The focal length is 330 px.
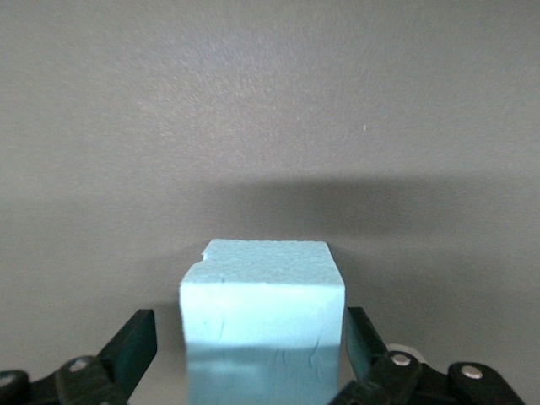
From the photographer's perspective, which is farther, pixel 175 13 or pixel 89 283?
pixel 89 283

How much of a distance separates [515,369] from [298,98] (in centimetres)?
17.8

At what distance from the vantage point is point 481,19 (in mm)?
145

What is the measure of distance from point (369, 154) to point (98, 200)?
13.6cm

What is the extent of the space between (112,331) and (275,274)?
0.111 metres

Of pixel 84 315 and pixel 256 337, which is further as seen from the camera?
pixel 84 315

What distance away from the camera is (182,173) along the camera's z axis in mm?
160

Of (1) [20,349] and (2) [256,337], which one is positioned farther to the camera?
(1) [20,349]

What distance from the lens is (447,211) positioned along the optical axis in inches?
6.21

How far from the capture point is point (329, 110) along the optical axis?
0.501ft

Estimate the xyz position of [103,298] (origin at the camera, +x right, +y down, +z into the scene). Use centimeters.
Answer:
(-8.9, 4.8, 17.1)

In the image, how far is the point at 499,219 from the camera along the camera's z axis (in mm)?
158

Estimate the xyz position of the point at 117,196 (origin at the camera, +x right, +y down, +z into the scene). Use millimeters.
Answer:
(-77, -5, 162)

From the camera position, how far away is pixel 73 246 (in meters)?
0.167

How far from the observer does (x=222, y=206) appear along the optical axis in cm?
16.1

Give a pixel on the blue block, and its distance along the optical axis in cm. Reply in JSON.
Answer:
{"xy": [263, 313], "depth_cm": 11.1}

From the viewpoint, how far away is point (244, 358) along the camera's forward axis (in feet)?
0.375
